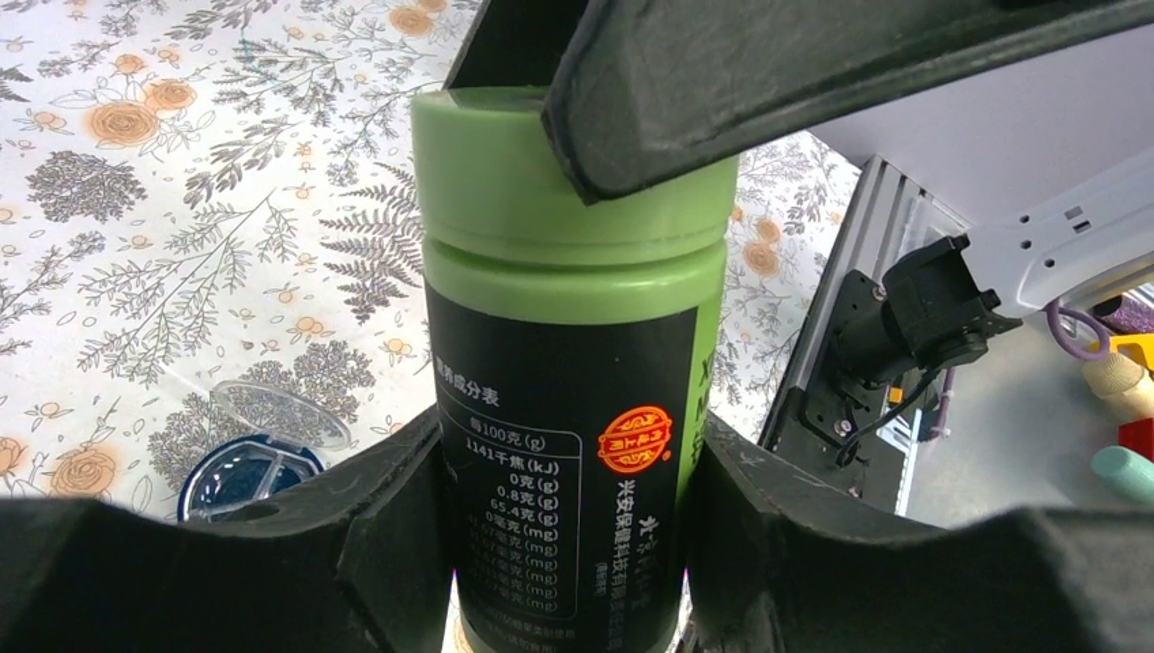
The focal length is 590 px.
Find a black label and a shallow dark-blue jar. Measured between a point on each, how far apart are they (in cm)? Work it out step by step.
Black label: pixel (572, 408), depth ~ 8.5 cm
Shallow dark-blue jar: pixel (244, 476), depth ~ 33.2 cm
Difference in the image plane ~ 20.4 cm
Depth difference = 33.2 - 8.5 = 24.7 cm
Straight-line distance = sqrt(difference in the image plane**2 + depth difference**2) = sqrt(20.4**2 + 24.7**2) = 32.0 cm
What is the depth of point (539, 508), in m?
0.093
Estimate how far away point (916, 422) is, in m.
0.542
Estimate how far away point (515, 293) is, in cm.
7.8
